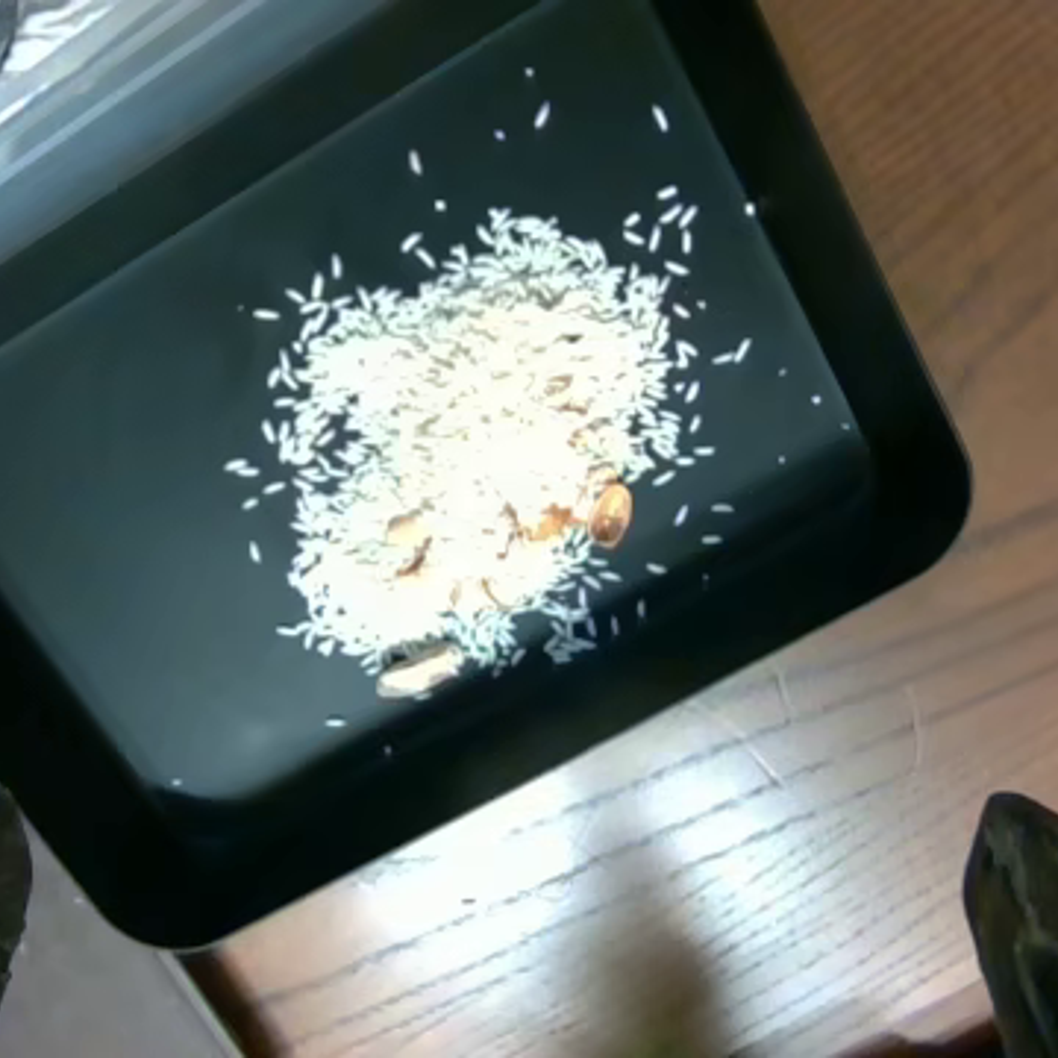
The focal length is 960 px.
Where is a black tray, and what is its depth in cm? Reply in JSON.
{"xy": [13, 498], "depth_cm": 28.3}
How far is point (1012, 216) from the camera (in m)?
0.265
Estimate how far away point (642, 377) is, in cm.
27.3
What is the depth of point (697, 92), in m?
0.255
